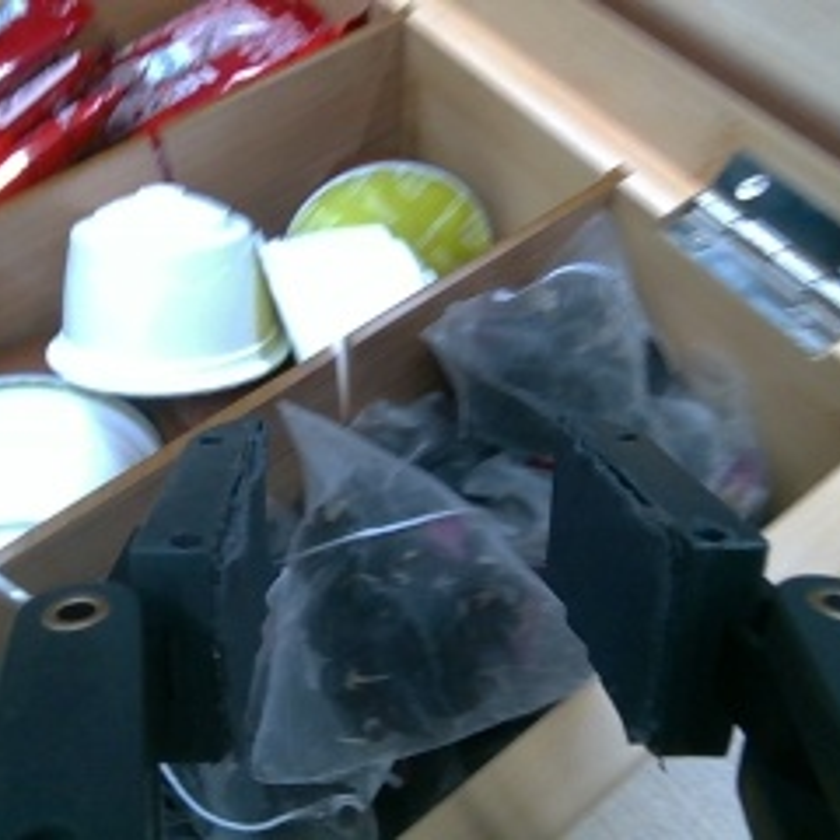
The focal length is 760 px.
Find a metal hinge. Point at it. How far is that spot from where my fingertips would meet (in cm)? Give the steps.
Where the fingertips would meet: at (405, 464), depth ≈ 11.2 cm
Metal hinge: at (813, 274), depth ≈ 13.9 cm
Forward = object depth - fingertip depth = 13.9 - 11.2 = 2.7 cm
Right of the fingertips ≈ 7.8 cm
Down from the fingertips ≈ -3.3 cm
Total distance = sqrt(forward^2 + right^2 + down^2) = sqrt(2.7^2 + 7.8^2 + (-3.3)^2) = 8.9 cm
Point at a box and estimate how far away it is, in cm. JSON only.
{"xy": [540, 96], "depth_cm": 16.5}
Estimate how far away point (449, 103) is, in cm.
18.1
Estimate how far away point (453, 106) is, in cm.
18.1
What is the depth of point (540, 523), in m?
0.129
